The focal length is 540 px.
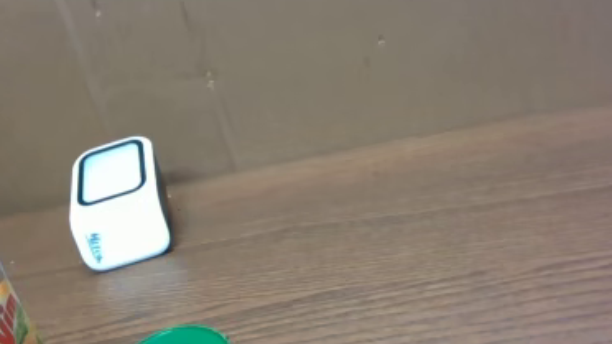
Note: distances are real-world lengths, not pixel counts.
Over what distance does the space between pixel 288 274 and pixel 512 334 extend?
0.570 ft

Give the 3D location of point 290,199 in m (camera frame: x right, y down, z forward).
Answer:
(-0.018, 0.029, 0.555)

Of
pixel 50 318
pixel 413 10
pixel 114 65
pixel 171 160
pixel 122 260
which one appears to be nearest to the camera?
pixel 50 318

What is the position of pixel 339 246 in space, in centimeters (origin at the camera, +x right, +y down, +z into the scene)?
(2.7, 6.3, 46.0)

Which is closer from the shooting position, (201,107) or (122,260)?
(122,260)

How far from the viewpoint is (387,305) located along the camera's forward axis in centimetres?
38.1

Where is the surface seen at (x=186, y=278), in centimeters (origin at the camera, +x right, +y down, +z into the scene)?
(-10.7, 9.5, 46.3)

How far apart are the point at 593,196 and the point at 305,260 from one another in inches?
9.13

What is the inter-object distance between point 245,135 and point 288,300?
0.28 metres

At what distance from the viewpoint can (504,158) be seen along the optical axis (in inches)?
21.15

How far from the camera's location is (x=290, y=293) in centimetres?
41.4

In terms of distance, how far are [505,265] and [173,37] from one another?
0.41 meters

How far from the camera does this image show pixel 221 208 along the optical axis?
1.884 feet

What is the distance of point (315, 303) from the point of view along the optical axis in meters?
0.40

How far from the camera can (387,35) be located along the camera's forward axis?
581 millimetres

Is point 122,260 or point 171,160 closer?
point 122,260

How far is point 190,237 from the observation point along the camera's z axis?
531 millimetres

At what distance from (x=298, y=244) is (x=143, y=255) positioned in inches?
6.06

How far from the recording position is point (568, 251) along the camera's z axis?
0.40 metres

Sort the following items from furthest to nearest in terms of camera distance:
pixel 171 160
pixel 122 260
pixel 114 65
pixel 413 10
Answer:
pixel 171 160 > pixel 114 65 > pixel 413 10 > pixel 122 260

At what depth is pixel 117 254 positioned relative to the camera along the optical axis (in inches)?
19.54

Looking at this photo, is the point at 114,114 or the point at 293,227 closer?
the point at 293,227

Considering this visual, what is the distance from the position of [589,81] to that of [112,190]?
50.1cm
